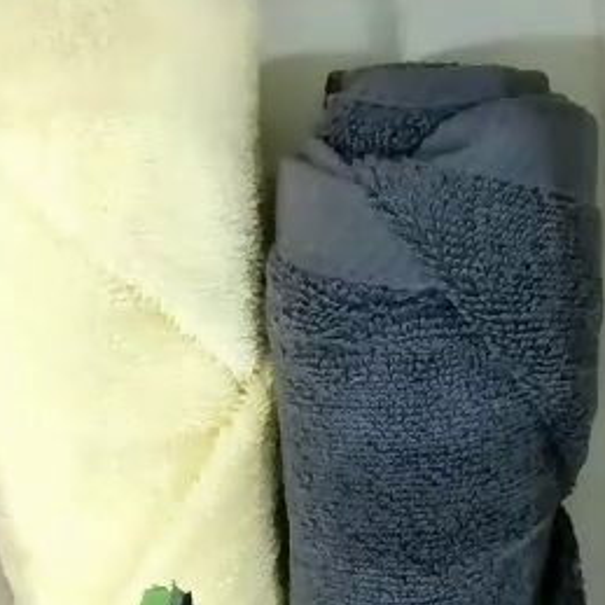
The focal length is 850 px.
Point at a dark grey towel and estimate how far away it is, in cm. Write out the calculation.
Location: (426, 494)
Endpoints: (281, 454), (585, 454)
Span in pixels = 585 − 281 = 304 px
Physical span ≈ 6.6 cm
Depth = focal length × physical span ÷ span in pixels = 850 × 6.6 ÷ 304 = 18.5 cm
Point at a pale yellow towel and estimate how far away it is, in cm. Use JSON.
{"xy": [96, 328], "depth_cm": 16.9}
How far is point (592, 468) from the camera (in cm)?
25.0
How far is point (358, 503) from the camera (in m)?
0.174
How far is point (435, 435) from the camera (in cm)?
16.7
